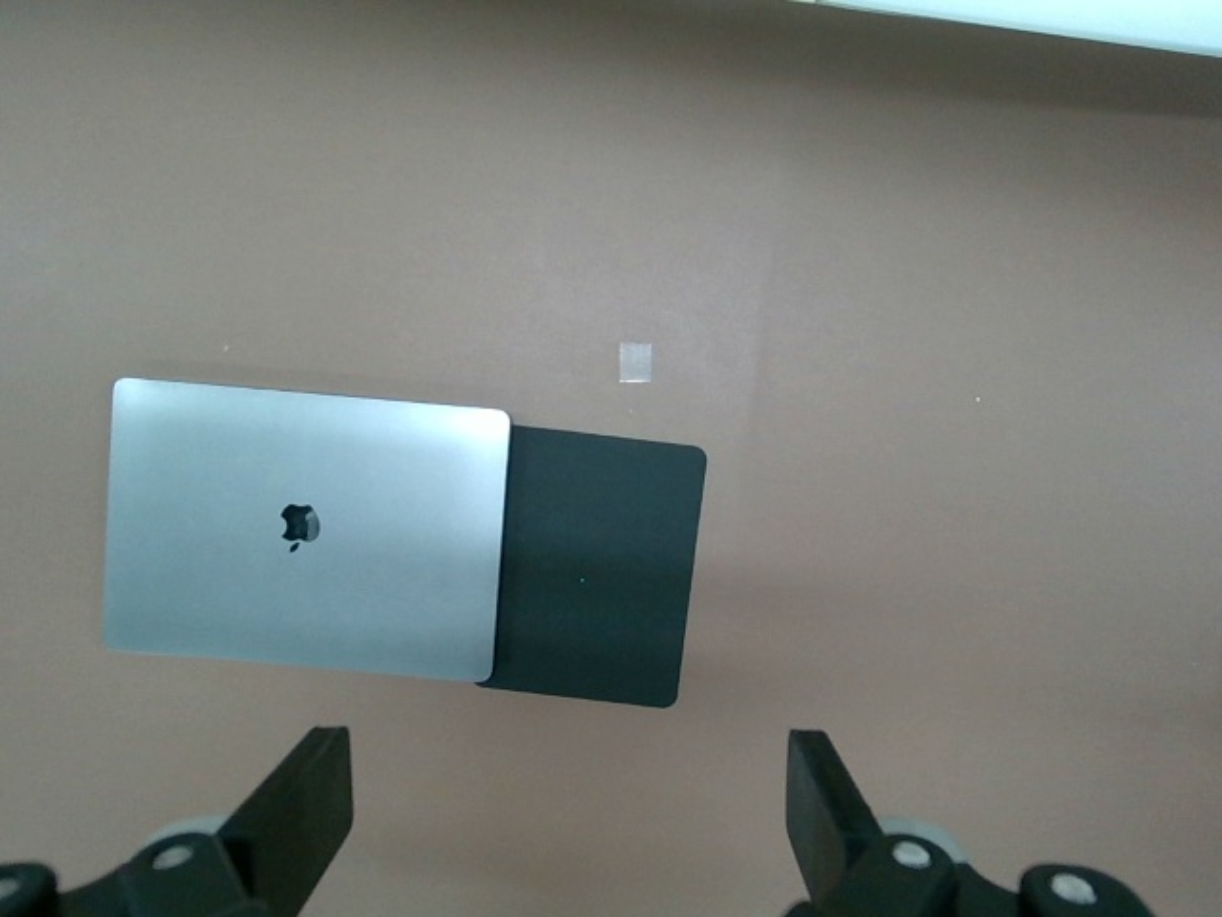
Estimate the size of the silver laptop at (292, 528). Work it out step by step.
Physical span ~ 29.9 cm
Edge pixels: (108, 512), (498, 547)
Apparent span = sqrt((498 - 108)**2 + (547 - 512)**2) = 392 px
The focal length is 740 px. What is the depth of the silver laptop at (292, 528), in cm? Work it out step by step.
Depth = focal length * physical span / apparent span = 740 * 29.9 / 392 = 56.4 cm
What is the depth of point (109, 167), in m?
0.555
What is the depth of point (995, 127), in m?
0.552
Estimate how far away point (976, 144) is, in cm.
55.3
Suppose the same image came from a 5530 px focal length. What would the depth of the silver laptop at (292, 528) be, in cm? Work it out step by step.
Depth = focal length * physical span / apparent span = 5530 * 29.9 / 392 = 421.8 cm
